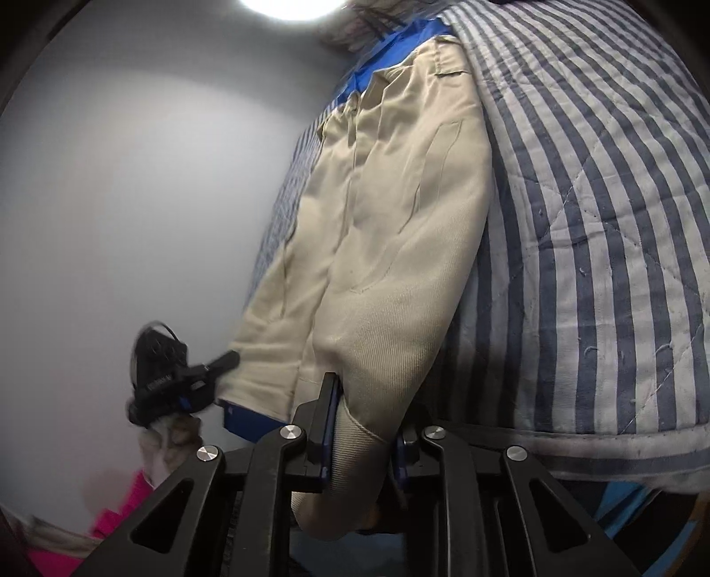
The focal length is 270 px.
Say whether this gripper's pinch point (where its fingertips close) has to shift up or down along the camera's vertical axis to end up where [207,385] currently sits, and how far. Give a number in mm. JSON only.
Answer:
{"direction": "down", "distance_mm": 55}

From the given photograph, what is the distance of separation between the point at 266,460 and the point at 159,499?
0.115ft

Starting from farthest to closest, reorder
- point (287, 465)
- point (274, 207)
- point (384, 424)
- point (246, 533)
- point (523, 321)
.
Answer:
1. point (274, 207)
2. point (523, 321)
3. point (384, 424)
4. point (287, 465)
5. point (246, 533)

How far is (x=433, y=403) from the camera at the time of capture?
6.46 inches

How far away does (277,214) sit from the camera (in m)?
0.626

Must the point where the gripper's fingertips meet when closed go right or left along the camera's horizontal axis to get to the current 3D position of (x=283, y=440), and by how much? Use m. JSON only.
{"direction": "left", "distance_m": 0.024}

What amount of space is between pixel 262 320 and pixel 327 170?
9.23 inches

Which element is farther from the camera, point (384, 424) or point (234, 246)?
point (234, 246)

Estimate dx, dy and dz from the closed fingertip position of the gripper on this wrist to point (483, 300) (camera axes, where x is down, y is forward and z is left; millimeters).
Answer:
(-41, 26, -76)

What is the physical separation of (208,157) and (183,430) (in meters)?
0.668

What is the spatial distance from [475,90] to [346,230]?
0.631ft

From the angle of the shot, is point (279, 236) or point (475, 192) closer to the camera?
point (475, 192)

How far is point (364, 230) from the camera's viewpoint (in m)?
0.231

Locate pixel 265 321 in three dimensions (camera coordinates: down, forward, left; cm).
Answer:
(1.4, 30.8, 10.6)

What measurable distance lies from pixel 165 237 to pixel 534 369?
2.320ft

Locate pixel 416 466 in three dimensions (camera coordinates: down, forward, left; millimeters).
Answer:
(47, 71, -18)

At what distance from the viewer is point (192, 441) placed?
0.882 ft

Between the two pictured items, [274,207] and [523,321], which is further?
[274,207]

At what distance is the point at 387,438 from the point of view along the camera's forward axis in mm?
91

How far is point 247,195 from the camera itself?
0.651 meters

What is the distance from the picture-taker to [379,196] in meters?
0.226

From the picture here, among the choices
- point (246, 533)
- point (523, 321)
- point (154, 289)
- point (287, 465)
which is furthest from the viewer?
point (154, 289)

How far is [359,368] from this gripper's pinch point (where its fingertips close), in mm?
25

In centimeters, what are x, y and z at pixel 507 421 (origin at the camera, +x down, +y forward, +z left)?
(6.0, 12.2, -8.1)

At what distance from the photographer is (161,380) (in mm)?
253

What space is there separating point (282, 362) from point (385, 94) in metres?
0.341

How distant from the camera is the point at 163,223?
51.7cm
